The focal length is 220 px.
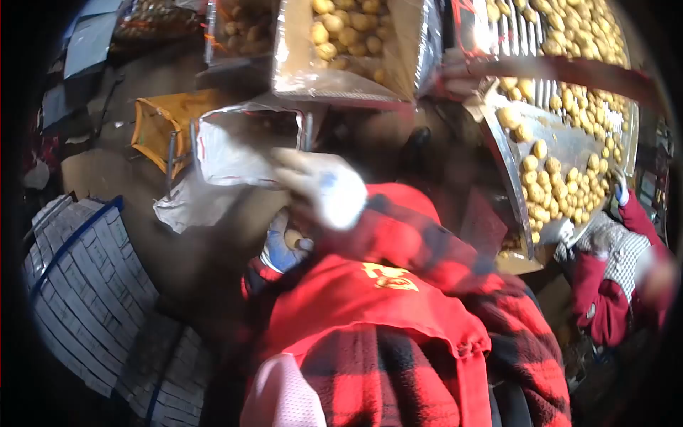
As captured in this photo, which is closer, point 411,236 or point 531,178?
point 411,236

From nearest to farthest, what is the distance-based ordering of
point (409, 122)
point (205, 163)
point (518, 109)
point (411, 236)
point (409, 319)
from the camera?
point (409, 319), point (411, 236), point (518, 109), point (205, 163), point (409, 122)

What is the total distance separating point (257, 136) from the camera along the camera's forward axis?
69.4cm

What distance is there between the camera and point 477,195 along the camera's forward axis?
76.8 centimetres

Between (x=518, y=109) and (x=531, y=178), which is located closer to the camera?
(x=518, y=109)

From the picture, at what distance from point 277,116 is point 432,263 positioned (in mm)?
762

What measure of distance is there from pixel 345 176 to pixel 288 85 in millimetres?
207

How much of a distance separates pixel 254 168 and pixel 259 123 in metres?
0.24

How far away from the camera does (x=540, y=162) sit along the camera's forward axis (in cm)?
39.6

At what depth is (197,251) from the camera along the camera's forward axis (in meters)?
1.35

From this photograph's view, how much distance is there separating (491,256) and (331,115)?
961mm

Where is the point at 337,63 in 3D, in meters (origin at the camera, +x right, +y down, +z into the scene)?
(-0.030, -0.395, 0.499)

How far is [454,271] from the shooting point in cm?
25.2

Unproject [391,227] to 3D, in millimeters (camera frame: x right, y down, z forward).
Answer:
(54, 23, 274)

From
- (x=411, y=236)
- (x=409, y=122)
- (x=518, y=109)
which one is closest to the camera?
(x=411, y=236)

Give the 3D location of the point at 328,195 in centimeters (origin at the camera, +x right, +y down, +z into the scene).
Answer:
(-2.6, -1.7, 27.9)

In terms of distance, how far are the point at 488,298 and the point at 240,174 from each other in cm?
61.3

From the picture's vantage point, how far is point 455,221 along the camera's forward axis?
1059 millimetres

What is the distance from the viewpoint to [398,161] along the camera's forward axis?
109.3cm

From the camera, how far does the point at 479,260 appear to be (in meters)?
0.70

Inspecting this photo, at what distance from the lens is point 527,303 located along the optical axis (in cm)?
17.2

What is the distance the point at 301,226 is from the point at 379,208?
0.507 feet
